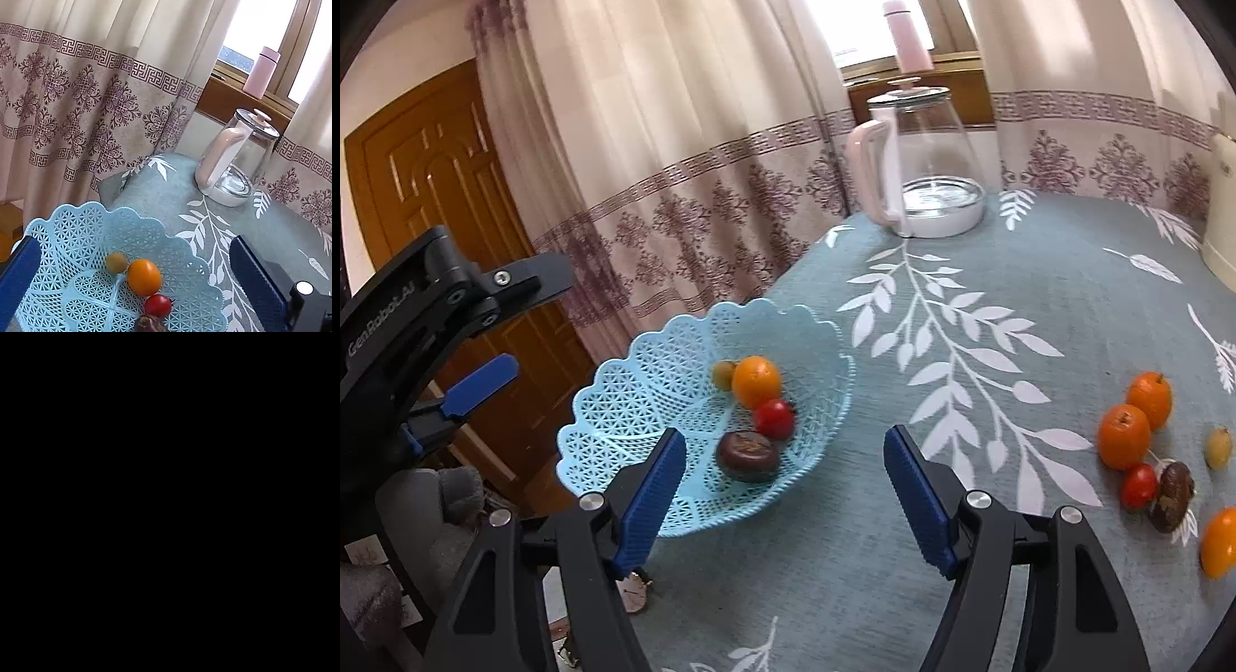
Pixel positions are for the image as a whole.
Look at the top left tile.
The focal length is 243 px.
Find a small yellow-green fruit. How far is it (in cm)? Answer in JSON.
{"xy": [116, 262], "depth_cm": 25.9}
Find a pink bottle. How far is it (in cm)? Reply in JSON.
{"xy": [262, 71], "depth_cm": 59.3}
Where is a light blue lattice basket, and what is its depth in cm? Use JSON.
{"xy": [72, 248], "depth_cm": 25.8}
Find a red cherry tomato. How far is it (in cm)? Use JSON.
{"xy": [157, 305], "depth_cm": 22.7}
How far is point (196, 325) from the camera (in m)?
0.21
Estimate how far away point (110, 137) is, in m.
0.75
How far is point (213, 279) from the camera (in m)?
0.31
